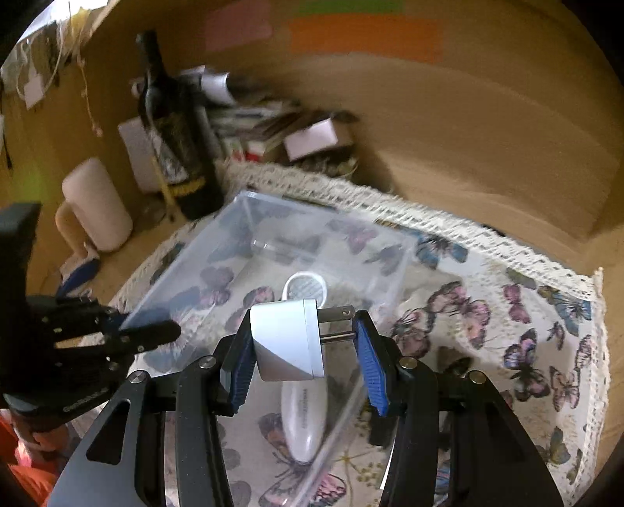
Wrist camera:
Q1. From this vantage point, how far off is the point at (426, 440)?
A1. Somewhere near 42 millimeters.

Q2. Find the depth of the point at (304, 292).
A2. Looks like 190 millimeters.

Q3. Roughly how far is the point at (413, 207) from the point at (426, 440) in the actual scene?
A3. Roughly 267 millimeters.

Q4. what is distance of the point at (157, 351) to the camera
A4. About 189 millimeters.

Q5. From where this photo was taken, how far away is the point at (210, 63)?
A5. I'd estimate 312 millimeters.

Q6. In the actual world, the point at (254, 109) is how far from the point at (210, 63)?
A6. Roughly 209 millimeters in a straight line.

